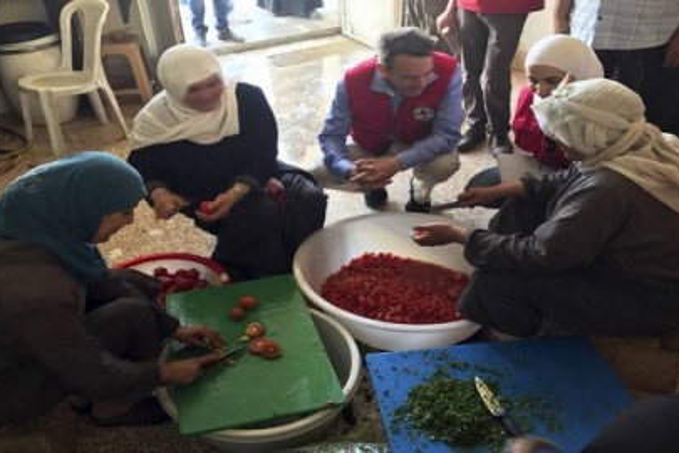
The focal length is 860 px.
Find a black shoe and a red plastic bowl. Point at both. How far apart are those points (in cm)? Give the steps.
Black shoe: pixel (138, 415), depth ≈ 211.6 cm
Red plastic bowl: pixel (178, 264), depth ≈ 252.3 cm
Offset in the image plane ≈ 35.7 cm
Depth offset = 252.3 - 211.6 = 40.7 cm
Straight-line distance = √(offset in the image plane² + depth offset²) = √(35.7² + 40.7²) = 54.1 cm
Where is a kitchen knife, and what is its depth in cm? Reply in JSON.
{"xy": [497, 408], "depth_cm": 189.2}
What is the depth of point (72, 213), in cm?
182.9
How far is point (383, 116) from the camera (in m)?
2.70
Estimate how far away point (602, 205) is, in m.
1.90
